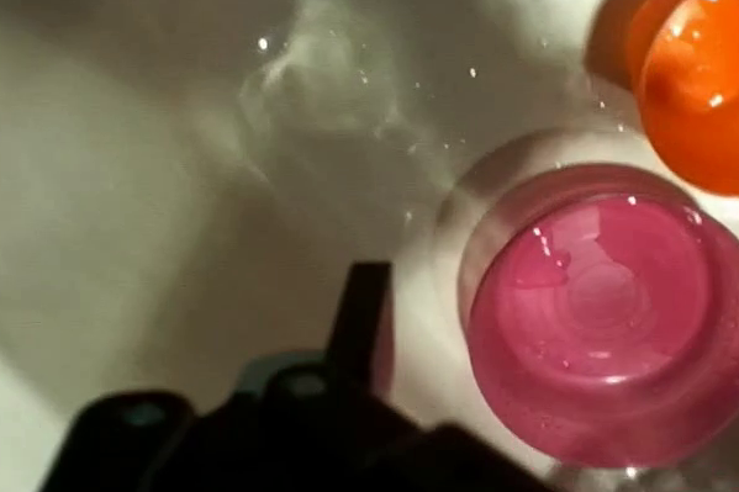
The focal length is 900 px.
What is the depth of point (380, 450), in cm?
9.6
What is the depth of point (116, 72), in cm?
35.5
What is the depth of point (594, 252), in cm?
39.0
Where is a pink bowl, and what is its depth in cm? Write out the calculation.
Pixel: (617, 319)
Endpoints: (528, 443), (709, 218)
Apparent size = √((709 - 528)² + (443 - 218)²) = 289 px
Actual size ≈ 11.9 cm
Distance from the camera = focal length × actual size / apparent size = 900 × 11.9 / 289 = 37.1 cm
